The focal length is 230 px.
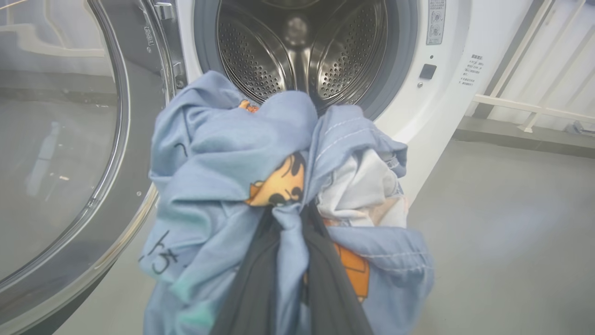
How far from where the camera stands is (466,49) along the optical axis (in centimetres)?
32.8

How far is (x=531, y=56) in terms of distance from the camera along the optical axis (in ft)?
3.80

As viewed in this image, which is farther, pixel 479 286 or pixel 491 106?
pixel 491 106

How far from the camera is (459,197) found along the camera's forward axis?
0.85 metres

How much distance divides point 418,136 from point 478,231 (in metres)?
0.54

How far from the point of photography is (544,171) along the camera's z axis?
110.8 centimetres

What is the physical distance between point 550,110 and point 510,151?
41.5cm

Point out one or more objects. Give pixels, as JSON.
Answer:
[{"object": "clothes", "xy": [232, 154]}]

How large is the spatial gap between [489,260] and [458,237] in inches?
3.68

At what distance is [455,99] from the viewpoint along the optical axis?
37.4 centimetres

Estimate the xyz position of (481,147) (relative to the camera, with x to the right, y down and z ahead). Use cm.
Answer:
(103.7, -8.9, 124.9)

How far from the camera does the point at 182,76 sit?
339 millimetres

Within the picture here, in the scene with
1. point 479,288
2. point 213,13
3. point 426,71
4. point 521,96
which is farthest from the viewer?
point 521,96

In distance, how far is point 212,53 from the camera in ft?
1.08

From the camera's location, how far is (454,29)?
32.3 centimetres

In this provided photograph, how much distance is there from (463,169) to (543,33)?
0.87 m

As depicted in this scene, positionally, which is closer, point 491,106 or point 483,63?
point 483,63

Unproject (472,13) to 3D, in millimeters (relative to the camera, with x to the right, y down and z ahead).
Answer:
(243, -206, 301)
